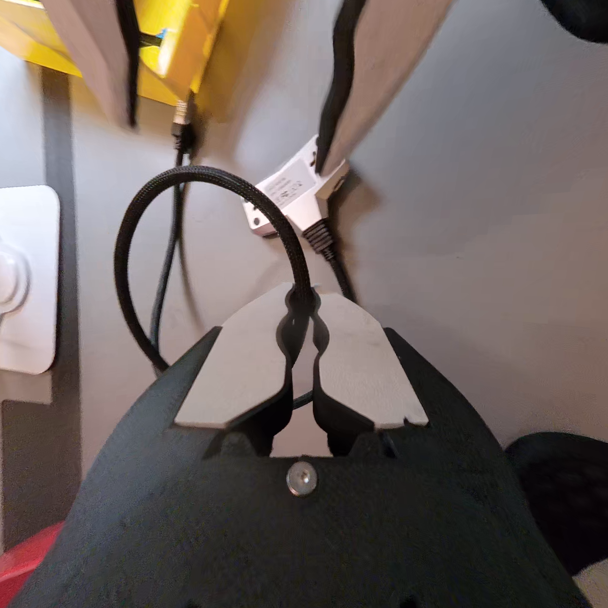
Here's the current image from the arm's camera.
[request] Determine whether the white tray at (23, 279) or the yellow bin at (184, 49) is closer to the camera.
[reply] The yellow bin
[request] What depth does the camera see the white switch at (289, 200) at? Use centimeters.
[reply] About 21.4 centimeters
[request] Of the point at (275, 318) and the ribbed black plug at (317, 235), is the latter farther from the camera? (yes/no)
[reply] Yes
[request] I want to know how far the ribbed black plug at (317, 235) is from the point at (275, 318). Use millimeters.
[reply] About 131 millimeters
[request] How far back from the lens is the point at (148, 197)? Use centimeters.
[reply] About 12.0 centimeters
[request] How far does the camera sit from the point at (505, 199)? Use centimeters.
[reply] About 19.5 centimeters
